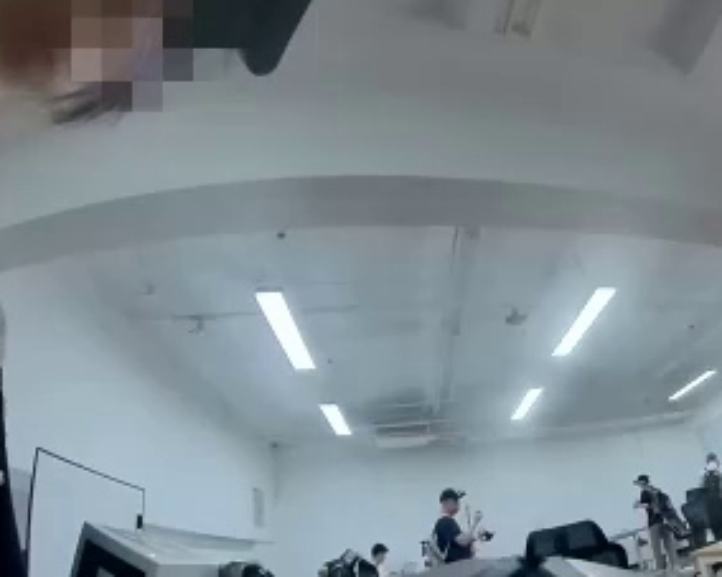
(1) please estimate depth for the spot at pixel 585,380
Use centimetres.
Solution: 515.2 centimetres
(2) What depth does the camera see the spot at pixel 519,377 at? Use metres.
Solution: 5.138 metres
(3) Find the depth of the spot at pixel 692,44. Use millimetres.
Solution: 1704 millimetres
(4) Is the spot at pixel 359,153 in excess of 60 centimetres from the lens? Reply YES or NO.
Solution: YES
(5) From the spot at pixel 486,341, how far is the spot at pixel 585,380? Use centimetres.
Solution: 219.7 centimetres
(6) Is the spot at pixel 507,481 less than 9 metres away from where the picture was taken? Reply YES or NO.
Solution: YES
